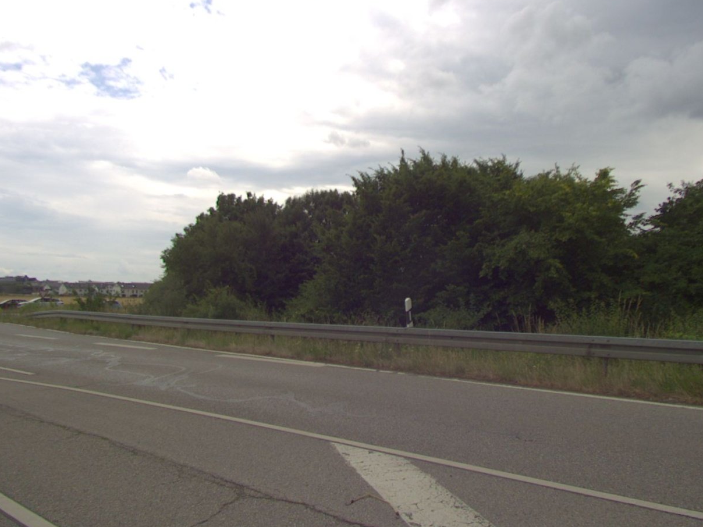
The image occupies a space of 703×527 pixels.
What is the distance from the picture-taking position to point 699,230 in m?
17.6

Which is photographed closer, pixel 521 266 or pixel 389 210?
pixel 521 266

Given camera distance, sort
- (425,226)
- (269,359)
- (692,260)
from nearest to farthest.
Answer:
(269,359), (692,260), (425,226)

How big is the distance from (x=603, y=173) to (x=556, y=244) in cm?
241

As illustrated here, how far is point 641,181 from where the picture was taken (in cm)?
1816

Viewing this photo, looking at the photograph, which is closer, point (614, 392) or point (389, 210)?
point (614, 392)

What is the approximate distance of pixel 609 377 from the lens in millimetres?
8683

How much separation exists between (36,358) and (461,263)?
12.6 meters

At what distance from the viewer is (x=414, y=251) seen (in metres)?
19.6

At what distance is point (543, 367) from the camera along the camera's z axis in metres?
9.29

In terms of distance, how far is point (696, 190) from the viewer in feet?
63.4

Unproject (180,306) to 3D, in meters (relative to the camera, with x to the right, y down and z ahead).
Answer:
(-6.89, 1.68, 23.04)

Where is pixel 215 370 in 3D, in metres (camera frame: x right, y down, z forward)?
(-2.62, 2.01, 11.06)

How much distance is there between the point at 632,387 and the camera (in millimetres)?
8147

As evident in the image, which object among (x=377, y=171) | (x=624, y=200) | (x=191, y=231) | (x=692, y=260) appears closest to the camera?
(x=692, y=260)

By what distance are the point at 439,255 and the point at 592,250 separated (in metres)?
4.66

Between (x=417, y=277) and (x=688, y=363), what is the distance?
11.6 m

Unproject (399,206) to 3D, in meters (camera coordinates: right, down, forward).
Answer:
(1.60, -1.86, 19.64)

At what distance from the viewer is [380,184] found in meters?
21.7

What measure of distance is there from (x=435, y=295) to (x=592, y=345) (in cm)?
1020

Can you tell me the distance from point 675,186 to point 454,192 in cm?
886

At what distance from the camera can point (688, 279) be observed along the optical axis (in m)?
16.9

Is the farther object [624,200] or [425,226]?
[425,226]
